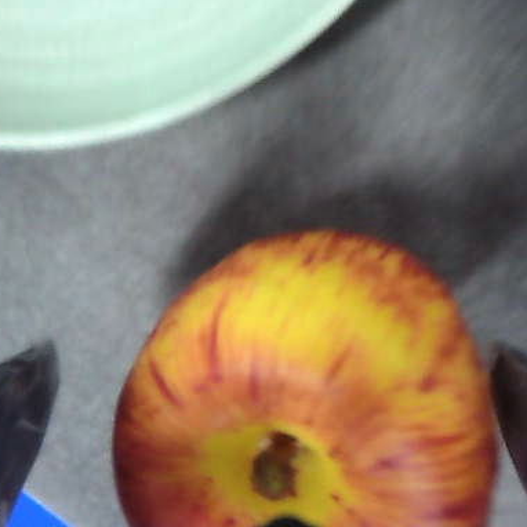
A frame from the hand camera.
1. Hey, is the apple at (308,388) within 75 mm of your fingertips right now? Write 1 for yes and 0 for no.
1
